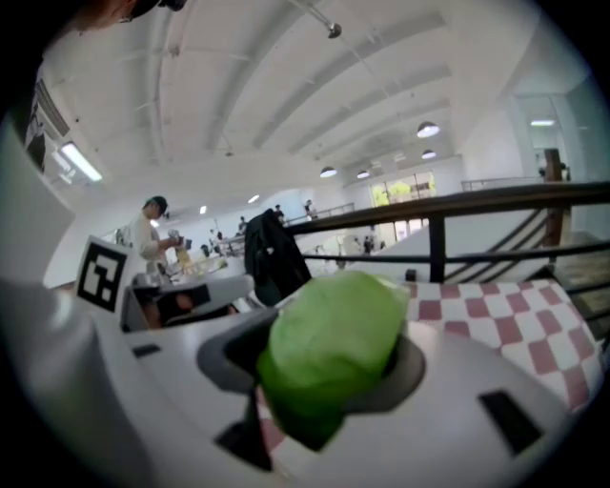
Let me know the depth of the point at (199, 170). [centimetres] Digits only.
293.0

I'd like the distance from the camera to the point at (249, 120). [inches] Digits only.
97.4

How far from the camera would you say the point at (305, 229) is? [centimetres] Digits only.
81.9

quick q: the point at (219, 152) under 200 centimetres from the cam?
No

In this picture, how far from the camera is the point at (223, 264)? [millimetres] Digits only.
1500

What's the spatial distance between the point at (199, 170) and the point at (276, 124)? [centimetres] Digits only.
226.8

